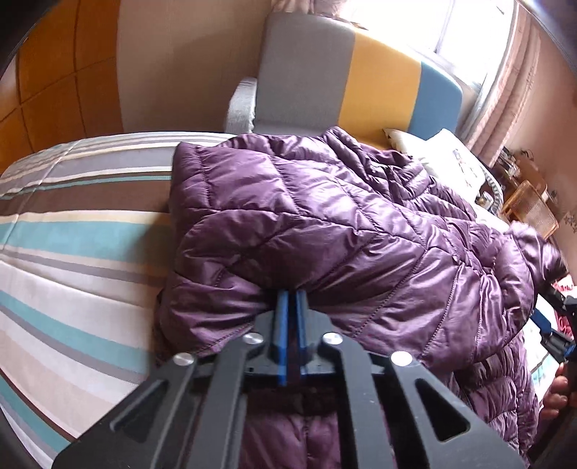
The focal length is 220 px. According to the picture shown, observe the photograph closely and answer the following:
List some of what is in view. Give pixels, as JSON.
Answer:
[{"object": "striped bedspread", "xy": [72, 252]}]

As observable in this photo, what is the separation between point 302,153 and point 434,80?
1.103 metres

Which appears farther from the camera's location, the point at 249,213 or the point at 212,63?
the point at 212,63

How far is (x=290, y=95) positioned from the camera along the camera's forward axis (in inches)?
29.36

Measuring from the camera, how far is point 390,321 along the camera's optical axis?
0.116 m

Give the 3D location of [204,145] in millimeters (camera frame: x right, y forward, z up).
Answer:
(-111, 260, 129)

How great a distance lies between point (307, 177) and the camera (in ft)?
0.479

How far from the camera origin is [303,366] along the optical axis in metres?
0.068

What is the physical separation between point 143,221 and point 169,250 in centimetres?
4.6

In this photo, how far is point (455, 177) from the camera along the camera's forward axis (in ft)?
1.880

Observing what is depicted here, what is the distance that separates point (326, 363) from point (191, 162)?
5.77 inches

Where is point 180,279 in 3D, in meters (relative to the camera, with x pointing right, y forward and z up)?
(-0.057, 0.106, -0.019)

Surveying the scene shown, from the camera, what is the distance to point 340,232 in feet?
0.385

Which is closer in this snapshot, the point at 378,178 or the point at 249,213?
the point at 249,213

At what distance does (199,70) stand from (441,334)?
4.419 feet

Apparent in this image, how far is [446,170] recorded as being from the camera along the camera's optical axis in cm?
57.5

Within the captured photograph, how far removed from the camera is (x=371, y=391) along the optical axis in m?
0.051

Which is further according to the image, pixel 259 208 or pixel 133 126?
pixel 133 126
